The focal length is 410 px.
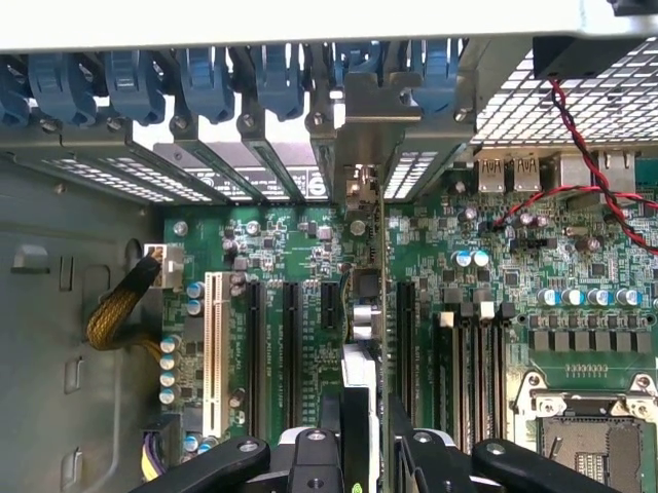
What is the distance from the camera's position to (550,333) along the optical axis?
212 millimetres

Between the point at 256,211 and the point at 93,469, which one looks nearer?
the point at 93,469

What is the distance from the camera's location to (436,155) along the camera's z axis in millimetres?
134

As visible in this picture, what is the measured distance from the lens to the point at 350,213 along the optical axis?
0.227 metres

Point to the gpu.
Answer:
[366, 308]

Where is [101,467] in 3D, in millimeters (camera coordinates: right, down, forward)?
(-105, 100, 185)

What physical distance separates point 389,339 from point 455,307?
4.0 cm

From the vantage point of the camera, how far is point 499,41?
10.2 centimetres

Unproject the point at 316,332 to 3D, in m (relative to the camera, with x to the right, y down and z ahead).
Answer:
(-0.007, 0.045, 0.223)

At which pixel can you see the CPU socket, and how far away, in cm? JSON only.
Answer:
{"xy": [585, 442], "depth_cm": 20.9}

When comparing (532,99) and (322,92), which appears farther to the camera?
(532,99)

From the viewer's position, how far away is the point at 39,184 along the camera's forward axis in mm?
149

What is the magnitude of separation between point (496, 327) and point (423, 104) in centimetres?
14.5

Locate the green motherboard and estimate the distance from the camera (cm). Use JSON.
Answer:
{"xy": [297, 256], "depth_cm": 22.6}

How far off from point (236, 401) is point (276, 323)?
4.6 centimetres

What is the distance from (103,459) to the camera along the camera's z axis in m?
0.186

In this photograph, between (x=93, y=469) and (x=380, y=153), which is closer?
(x=380, y=153)

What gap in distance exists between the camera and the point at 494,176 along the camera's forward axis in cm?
20.7

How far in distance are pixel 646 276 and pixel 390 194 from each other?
146 mm

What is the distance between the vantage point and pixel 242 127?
11.9 cm
